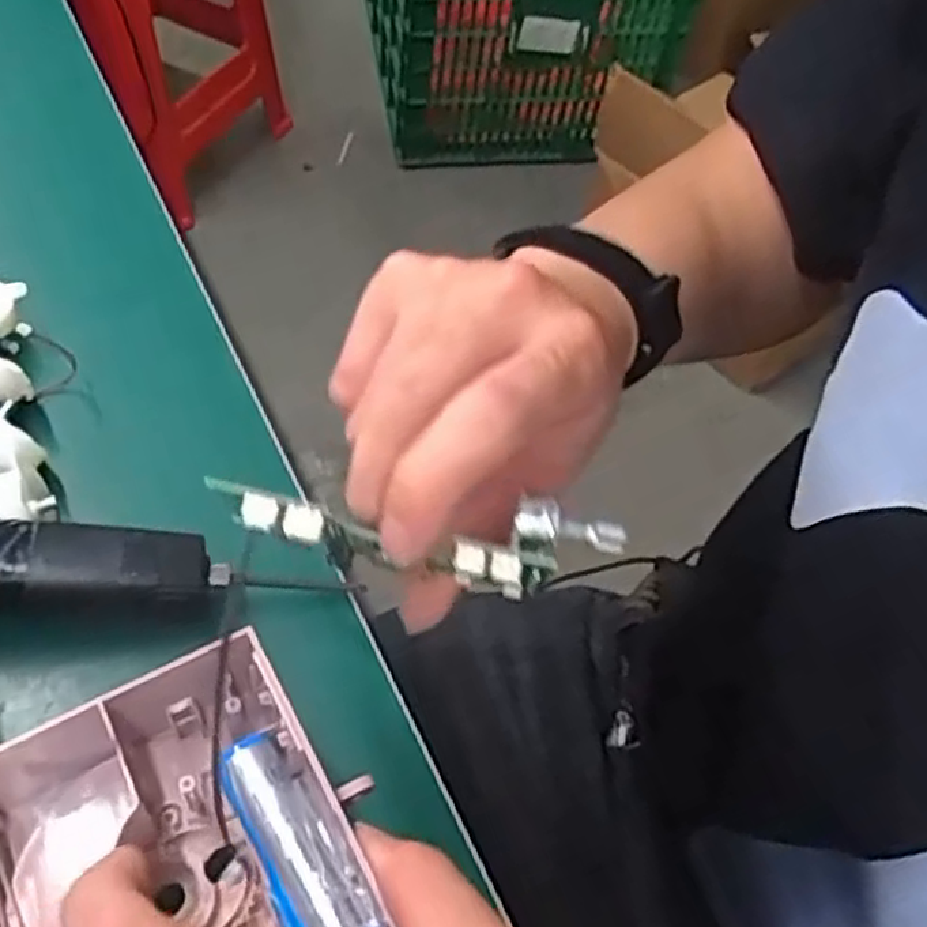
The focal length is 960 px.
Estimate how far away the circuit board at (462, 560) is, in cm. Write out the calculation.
Edges: (241, 523), (623, 552)
Real span: about 9.2 cm
Span in pixels = sqrt((623 - 241)^2 + (552 - 523)^2) = 383 px
Distance from the camera = focal length * real span / span in pixels = 960 * 9.2 / 383 = 23.1 cm
